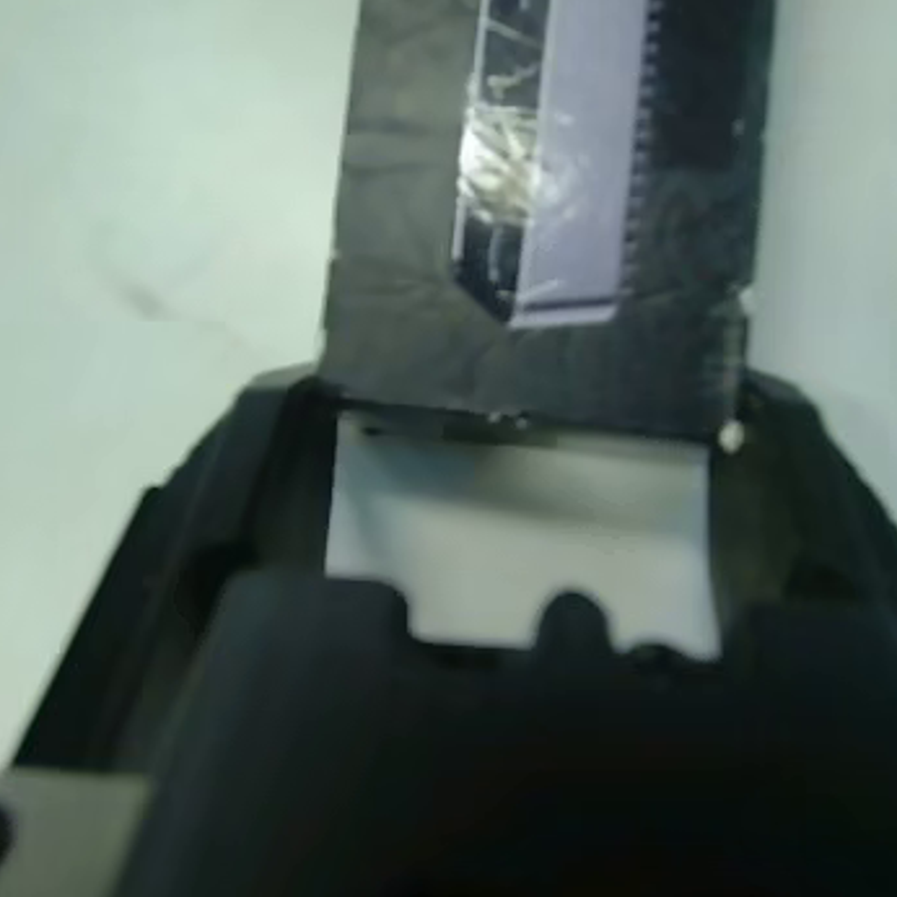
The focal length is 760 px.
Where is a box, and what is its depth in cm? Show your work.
Location: (553, 133)
Edges: (353, 94), (761, 135)
Size in pixels = √((761 − 353)² + (135 − 94)²) = 410 px
Actual size ≈ 5.3 cm
Distance = focal length × actual size ÷ size in pixels = 760 × 5.3 ÷ 410 = 9.8 cm
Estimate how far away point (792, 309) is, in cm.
12.4
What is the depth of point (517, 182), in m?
0.097
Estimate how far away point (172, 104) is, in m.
0.127
